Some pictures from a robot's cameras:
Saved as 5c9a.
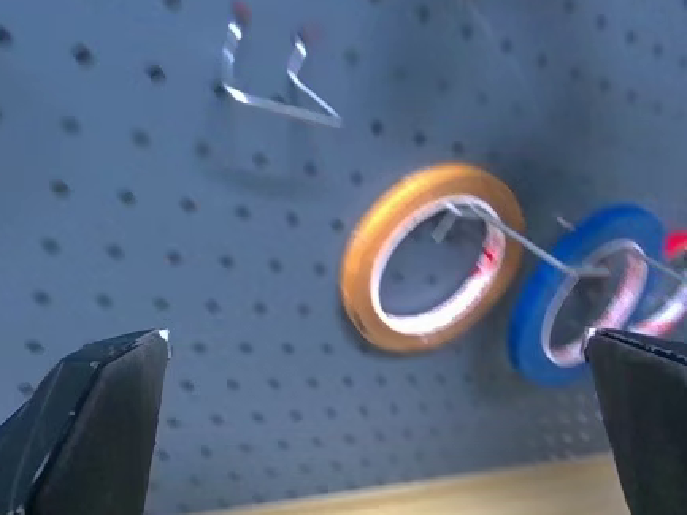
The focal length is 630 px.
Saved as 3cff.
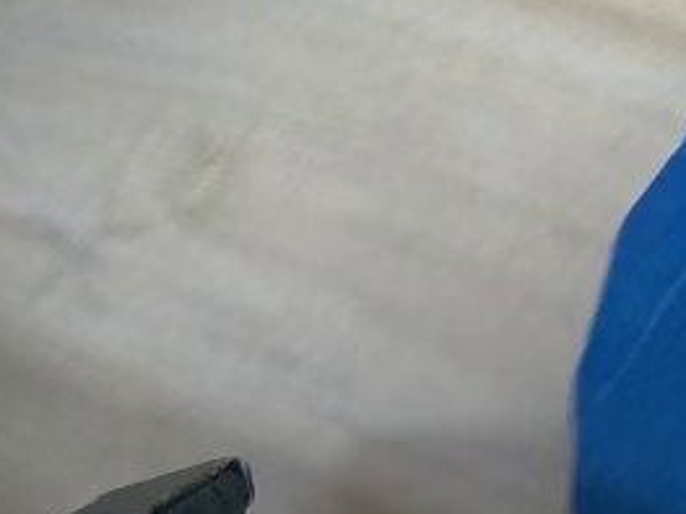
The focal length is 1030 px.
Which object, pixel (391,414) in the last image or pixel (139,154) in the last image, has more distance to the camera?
Pixel (139,154) in the last image, I'd say.
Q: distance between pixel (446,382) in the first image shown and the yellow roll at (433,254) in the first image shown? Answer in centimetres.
10.4 centimetres or so.
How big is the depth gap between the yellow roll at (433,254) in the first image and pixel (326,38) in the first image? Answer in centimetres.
Just about 7.9 centimetres.
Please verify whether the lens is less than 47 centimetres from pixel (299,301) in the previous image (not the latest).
Yes
